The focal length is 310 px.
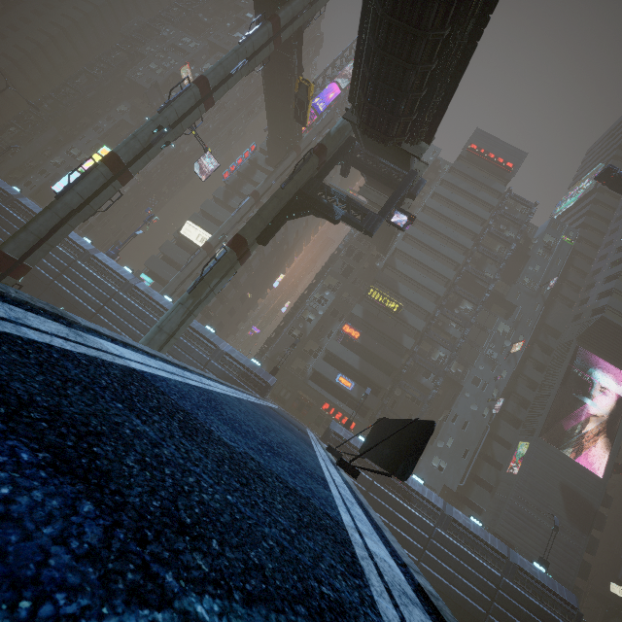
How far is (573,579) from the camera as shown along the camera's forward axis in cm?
3388

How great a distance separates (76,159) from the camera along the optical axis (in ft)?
176

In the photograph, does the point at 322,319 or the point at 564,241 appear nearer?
the point at 322,319

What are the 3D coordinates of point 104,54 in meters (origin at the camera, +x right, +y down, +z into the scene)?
(-38.66, -47.94, 58.22)

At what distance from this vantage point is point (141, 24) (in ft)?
206

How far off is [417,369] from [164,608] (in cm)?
4452

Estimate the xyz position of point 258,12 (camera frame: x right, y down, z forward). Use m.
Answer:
(-5.25, -29.59, 30.80)

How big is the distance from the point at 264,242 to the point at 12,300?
1827cm

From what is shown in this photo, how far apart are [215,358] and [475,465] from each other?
35.6 m

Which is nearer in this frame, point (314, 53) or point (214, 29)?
point (214, 29)

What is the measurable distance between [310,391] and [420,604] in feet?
128

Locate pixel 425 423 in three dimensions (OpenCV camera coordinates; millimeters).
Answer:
(3755, 3691, 10227)

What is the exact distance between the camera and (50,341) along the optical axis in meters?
2.28

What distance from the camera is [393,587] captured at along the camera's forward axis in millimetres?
2428

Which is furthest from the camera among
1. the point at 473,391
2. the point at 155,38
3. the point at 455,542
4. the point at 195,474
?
the point at 155,38

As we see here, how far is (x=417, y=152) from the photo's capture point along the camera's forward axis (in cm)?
1883

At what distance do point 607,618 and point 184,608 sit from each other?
7694 centimetres

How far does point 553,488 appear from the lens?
36.8 m

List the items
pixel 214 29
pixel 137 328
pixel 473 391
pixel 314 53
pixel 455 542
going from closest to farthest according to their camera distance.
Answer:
pixel 455 542 → pixel 137 328 → pixel 473 391 → pixel 214 29 → pixel 314 53

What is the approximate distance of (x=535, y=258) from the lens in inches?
1901

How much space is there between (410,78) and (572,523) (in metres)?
48.3

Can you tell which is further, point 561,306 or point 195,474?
point 561,306

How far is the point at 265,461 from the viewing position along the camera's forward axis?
3.53 m
